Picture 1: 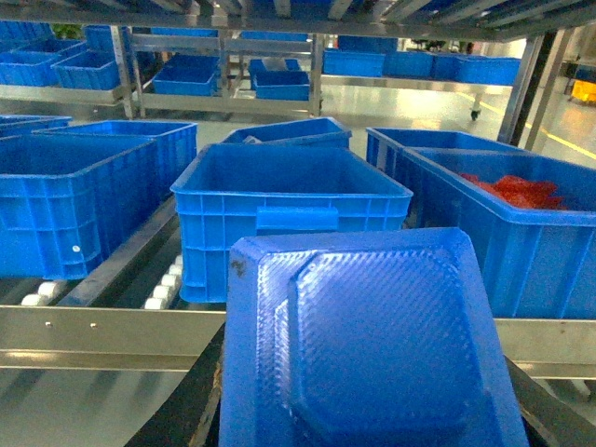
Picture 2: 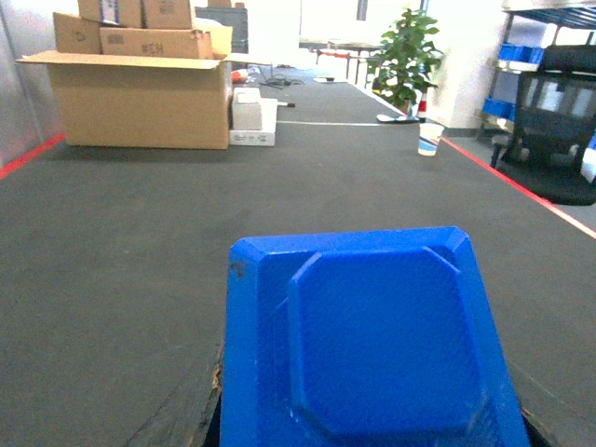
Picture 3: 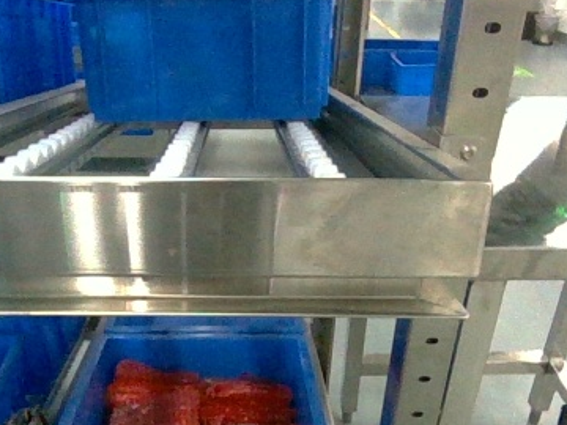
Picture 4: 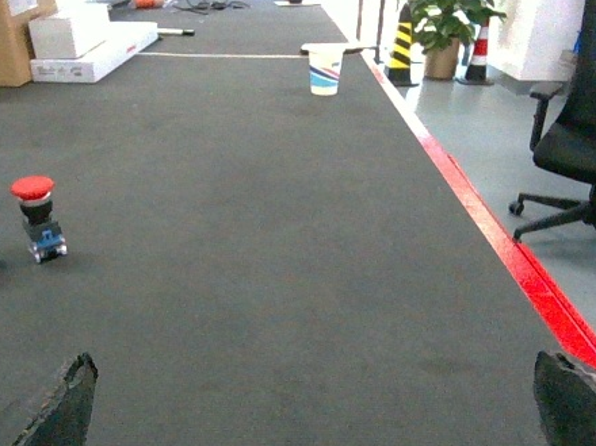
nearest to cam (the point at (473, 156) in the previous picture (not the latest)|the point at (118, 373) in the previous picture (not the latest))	the point at (473, 156) in the previous picture (not the latest)
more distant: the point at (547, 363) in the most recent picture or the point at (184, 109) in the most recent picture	the point at (184, 109) in the most recent picture
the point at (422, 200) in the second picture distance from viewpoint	0.891 metres
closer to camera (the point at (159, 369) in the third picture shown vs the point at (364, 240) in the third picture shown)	the point at (364, 240) in the third picture shown
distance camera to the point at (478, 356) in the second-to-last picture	0.692 metres
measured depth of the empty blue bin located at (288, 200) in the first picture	0.488 metres
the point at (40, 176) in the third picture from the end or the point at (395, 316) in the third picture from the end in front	the point at (395, 316) in the third picture from the end
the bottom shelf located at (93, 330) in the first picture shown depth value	0.505 metres
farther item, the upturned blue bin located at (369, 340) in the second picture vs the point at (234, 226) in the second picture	the point at (234, 226) in the second picture
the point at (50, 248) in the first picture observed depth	0.557 metres
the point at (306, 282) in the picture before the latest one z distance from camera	0.443 metres
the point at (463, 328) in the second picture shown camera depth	0.066 metres
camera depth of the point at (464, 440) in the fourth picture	0.358 metres
